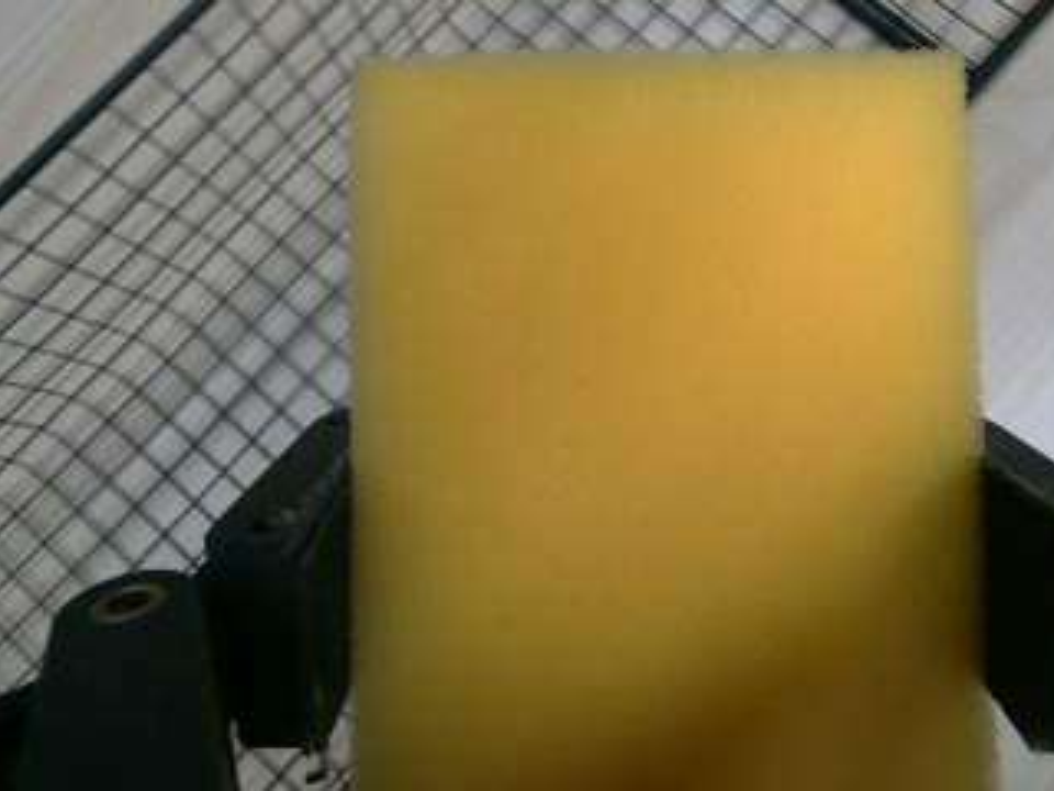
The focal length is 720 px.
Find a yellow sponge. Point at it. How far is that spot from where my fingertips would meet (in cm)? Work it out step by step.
Where the fingertips would meet: at (644, 443), depth: about 11.4 cm
Yellow sponge: at (660, 430), depth: about 6.8 cm
Forward = object depth - fingertip depth = 6.8 - 11.4 = -4.6 cm
Right of the fingertips: about -0.2 cm
Down from the fingertips: about -0.4 cm
Distance = sqrt(forward^2 + right^2 + down^2) = sqrt((-4.6)^2 + (-0.2)^2 + (-0.4)^2) = 4.6 cm
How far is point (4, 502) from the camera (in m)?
0.222
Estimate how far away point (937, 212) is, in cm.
6.9
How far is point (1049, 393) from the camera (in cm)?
21.9
